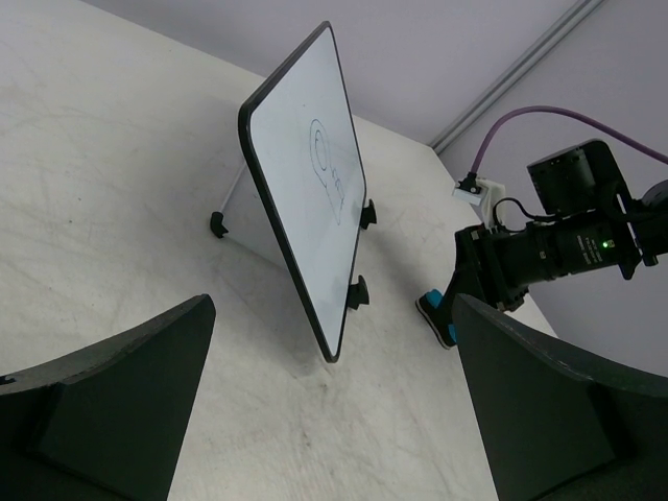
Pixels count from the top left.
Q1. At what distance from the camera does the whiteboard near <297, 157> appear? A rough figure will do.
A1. 29 cm.

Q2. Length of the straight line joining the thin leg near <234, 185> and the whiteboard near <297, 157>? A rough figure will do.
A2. 15 cm.

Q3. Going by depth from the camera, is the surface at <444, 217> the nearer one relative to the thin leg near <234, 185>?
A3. No.

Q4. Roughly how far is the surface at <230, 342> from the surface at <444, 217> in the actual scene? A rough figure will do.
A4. 54 cm.

